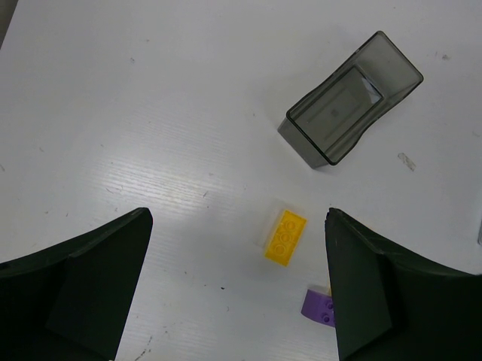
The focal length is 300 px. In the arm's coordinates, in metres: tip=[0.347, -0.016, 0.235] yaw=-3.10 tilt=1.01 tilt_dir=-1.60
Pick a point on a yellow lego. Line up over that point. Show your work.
Yellow lego: pixel (287, 233)
Going straight down, the gripper lands at: (214, 219)
Gap right in the picture ≈ 0.086 m
Gap up in the picture ≈ -0.017 m
Picture right, in the arm's axes = (cos(yaw), sin(yaw)) = (cos(-3.10), sin(-3.10)) = (-0.999, -0.042)
Picture up, in the arm's axes = (-sin(yaw), cos(yaw)) = (0.042, -0.999)
Move = gap right × picture right + gap up × picture up = 0.086 × (-0.999, -0.042) + (-0.017) × (0.042, -0.999) = (-0.087, 0.013) m
Goal = tip + move = (0.347, -0.016) + (-0.087, 0.013) = (0.260, -0.003) m
Length of the move = √((-0.087)² + 0.013²) = 0.088 m
Already lined up (within 0.02 m)? 0.088 ≥ 0.02, so no
